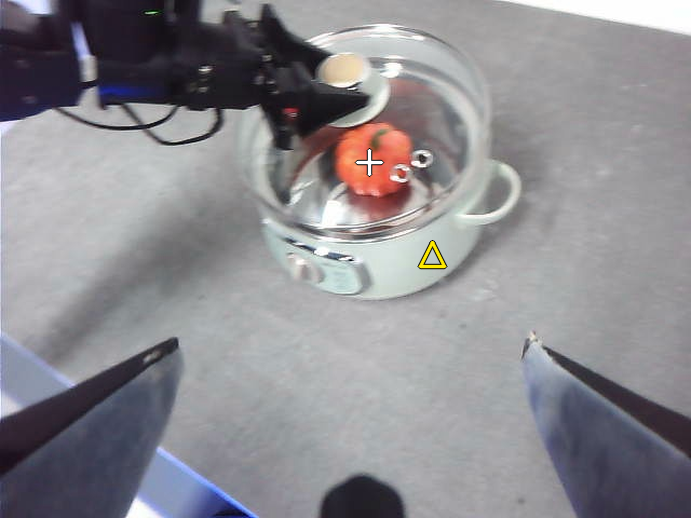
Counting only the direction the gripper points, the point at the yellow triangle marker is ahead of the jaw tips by 0.31 metres.
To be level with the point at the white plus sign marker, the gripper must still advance 0.39 metres.
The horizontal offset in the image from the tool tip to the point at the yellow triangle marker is 0.07 metres right.
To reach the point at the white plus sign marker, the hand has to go right.
